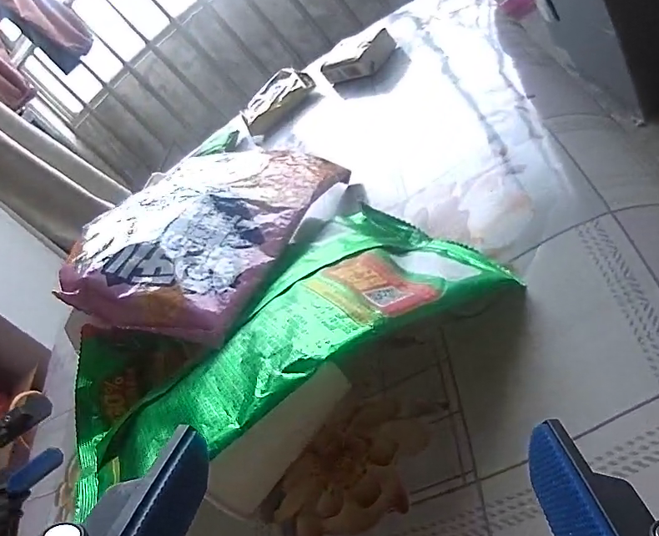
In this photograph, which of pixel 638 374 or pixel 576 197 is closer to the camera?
pixel 638 374

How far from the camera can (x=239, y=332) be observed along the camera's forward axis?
24.2 centimetres

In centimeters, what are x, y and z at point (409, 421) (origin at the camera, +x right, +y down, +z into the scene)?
(3.9, 7.5, 24.2)

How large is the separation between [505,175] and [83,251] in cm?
26.3

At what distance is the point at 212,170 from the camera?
36.3 centimetres

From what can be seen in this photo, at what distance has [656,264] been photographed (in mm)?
206

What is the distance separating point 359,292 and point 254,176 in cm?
15.5

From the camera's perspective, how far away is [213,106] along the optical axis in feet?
7.497

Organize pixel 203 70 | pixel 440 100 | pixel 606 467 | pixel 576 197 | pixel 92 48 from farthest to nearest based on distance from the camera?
pixel 203 70 > pixel 92 48 > pixel 440 100 > pixel 576 197 > pixel 606 467

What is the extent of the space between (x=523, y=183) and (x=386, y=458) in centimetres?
17.5

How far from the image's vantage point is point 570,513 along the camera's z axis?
83 mm

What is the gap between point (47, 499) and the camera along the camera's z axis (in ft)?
1.438

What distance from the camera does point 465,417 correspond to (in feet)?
0.731

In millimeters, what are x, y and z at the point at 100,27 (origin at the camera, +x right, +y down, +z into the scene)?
(-1042, -1083, 1967)

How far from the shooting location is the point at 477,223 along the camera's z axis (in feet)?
0.952

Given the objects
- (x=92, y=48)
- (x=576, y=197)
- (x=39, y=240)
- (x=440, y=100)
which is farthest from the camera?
(x=92, y=48)

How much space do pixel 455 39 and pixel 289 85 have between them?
0.716 ft

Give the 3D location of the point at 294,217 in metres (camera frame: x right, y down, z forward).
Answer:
(-0.022, -0.031, 0.312)

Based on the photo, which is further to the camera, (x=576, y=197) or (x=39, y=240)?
(x=39, y=240)

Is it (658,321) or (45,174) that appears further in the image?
(45,174)

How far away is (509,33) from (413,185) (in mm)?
201

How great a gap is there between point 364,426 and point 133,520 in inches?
7.43

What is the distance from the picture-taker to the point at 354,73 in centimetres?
51.3
